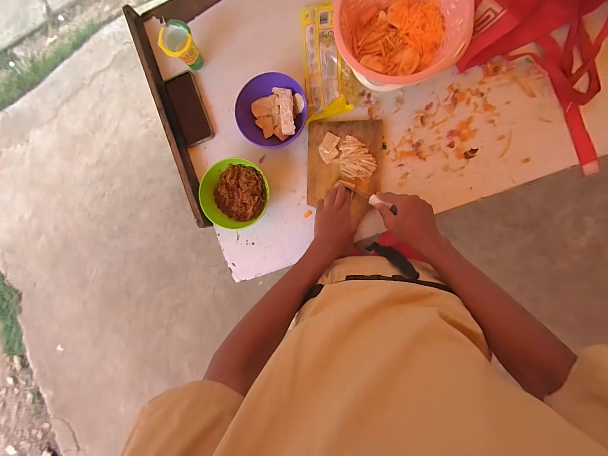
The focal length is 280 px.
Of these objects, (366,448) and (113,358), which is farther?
(113,358)

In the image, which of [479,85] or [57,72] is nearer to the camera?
[479,85]

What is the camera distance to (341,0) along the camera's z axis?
52.3 cm

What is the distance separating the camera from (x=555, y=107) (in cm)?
56.4

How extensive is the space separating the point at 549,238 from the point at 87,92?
2.490 metres

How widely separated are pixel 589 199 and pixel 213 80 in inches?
64.17

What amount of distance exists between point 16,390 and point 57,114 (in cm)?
176.8

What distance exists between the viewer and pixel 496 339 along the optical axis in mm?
367

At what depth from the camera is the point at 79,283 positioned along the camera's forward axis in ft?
5.194

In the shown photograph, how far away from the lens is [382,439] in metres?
0.190

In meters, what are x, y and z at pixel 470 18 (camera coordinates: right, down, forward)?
(0.298, -0.375, 0.498)

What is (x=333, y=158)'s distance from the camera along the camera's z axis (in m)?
0.619

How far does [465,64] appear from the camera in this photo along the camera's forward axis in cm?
57.6

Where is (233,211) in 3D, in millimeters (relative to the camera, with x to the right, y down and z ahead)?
(-160, -37, 629)

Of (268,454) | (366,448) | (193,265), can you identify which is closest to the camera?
(366,448)

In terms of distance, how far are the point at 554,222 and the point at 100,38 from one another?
8.338 ft

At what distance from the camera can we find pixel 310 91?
61.0 centimetres

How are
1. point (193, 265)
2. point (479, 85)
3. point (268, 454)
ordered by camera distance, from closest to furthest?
1. point (268, 454)
2. point (479, 85)
3. point (193, 265)

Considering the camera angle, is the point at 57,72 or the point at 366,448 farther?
the point at 57,72

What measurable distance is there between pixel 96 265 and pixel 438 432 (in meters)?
1.898

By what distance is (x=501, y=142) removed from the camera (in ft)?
1.927

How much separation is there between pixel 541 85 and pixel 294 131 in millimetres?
518

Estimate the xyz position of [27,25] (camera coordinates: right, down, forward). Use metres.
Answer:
(-1.841, -1.347, 1.854)
